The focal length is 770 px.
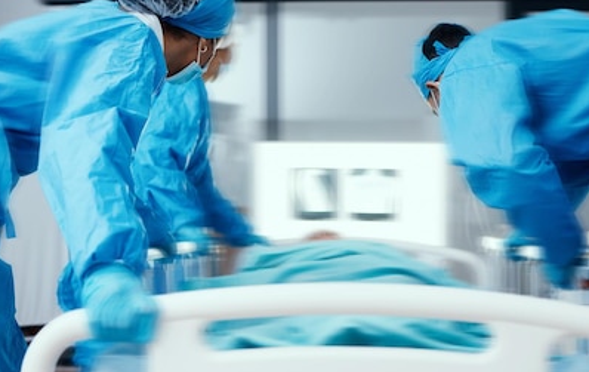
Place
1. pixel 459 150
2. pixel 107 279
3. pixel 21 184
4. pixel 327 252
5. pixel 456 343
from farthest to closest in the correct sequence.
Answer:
pixel 21 184 > pixel 327 252 > pixel 459 150 > pixel 456 343 > pixel 107 279

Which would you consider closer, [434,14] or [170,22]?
[170,22]

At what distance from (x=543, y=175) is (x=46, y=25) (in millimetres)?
804

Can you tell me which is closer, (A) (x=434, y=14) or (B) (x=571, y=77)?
(B) (x=571, y=77)

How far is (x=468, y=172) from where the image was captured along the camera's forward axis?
1.27 m

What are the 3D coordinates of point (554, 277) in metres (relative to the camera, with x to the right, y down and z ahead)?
(0.47, 0.17, 1.40)

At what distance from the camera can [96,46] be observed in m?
1.13

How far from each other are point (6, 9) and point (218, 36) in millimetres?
3314

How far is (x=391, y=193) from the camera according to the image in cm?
310

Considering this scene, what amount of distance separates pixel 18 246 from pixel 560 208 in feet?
10.9

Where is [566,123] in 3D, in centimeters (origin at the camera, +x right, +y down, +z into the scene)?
(45, -10, 129)

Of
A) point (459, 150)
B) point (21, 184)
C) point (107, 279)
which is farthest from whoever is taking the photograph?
point (21, 184)

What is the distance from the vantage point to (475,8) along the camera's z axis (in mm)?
4219

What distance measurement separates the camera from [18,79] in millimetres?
1204

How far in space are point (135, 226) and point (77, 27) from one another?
0.39 meters

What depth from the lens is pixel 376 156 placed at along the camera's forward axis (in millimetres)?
3076

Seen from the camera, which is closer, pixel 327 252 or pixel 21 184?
pixel 327 252

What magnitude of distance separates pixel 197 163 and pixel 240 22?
218 centimetres

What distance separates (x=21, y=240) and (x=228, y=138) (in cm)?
120

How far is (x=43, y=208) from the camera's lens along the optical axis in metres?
3.96

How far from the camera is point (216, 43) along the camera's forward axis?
62.1 inches

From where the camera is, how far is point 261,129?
4.24m

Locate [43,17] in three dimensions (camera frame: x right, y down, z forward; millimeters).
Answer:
(-399, -268, 1245)
